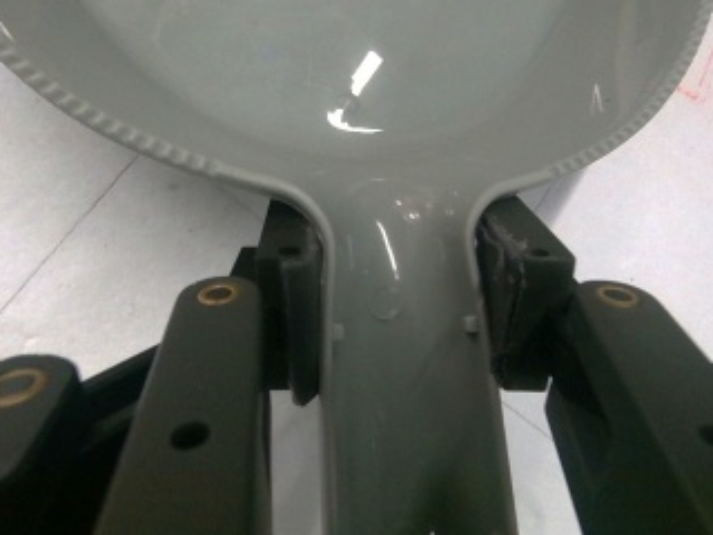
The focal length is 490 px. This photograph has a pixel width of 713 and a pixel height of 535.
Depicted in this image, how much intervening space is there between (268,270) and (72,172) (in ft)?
0.220

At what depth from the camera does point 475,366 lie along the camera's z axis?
8.6 centimetres

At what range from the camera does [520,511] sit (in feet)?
0.423

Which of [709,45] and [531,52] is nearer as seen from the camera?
[531,52]

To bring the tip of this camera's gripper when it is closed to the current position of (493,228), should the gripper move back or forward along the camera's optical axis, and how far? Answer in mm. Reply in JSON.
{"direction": "back", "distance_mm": 18}

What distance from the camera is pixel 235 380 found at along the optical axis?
60 mm

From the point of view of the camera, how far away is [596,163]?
5.60 inches

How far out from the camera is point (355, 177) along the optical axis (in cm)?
10.2

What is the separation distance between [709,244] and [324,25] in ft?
0.431

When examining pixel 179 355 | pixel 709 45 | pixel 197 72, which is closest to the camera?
pixel 179 355

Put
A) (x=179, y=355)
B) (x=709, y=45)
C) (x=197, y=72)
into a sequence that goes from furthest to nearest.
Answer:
(x=709, y=45) → (x=197, y=72) → (x=179, y=355)

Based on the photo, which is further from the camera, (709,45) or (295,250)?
(709,45)

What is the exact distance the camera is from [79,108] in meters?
0.081

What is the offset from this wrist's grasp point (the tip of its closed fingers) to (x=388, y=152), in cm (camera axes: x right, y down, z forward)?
(0.2, -2.1, 0.2)

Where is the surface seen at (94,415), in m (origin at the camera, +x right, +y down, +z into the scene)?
(-0.036, 0.020, 0.066)

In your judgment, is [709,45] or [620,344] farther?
[709,45]

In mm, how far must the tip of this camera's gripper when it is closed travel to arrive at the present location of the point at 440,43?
53

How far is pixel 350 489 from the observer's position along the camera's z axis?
0.080 meters

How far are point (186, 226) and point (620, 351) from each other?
0.096 m

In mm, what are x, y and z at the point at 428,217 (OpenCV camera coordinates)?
(14, -10, 96)

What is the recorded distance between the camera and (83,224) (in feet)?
0.374

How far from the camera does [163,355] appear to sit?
0.064 meters

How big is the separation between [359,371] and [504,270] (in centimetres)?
3.1

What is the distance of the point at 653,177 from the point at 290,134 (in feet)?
0.366

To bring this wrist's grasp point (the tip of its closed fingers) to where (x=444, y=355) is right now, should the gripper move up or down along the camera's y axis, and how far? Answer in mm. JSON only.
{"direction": "down", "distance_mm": 20}

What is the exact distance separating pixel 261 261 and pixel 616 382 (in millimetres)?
55

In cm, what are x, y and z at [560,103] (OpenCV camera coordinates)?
(4.7, -3.8, 11.1)
